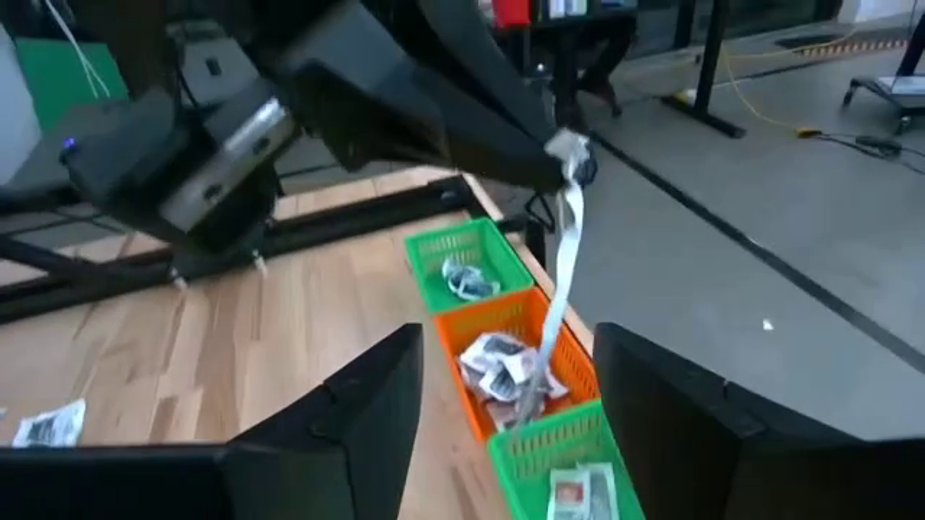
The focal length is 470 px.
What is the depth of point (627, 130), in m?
2.948
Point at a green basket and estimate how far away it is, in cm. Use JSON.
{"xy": [567, 439], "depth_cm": 36.9}
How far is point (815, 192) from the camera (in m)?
2.189
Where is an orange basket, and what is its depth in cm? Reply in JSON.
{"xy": [512, 315], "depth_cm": 48.8}
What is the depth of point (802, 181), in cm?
228.0
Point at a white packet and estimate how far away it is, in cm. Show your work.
Pixel: (570, 481)
Opposite edges: (551, 494), (588, 494)
Size in pixels = 588 − 551 = 37 px
True size ≈ 2.8 cm
Depth = focal length × true size / size in pixels = 470 × 2.8 / 37 = 35.6 cm
